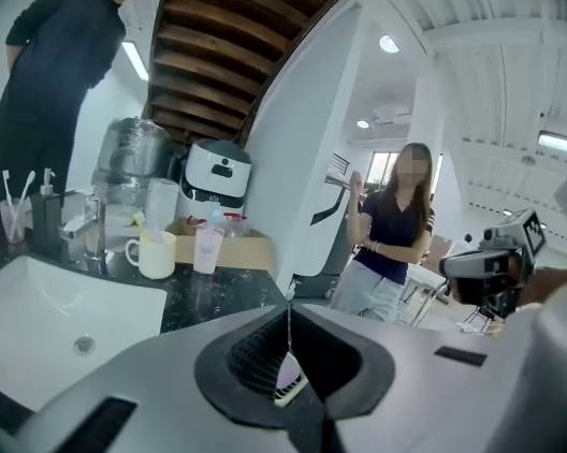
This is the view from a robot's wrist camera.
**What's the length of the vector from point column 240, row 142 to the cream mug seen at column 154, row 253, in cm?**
230.6 cm

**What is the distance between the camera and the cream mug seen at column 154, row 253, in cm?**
30.0 cm

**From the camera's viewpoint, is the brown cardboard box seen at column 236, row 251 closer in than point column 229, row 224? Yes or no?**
yes

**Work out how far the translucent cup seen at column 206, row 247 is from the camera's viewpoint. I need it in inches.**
15.5 in

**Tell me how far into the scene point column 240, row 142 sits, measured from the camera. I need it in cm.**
217.4 cm

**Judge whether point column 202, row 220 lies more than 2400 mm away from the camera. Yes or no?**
no

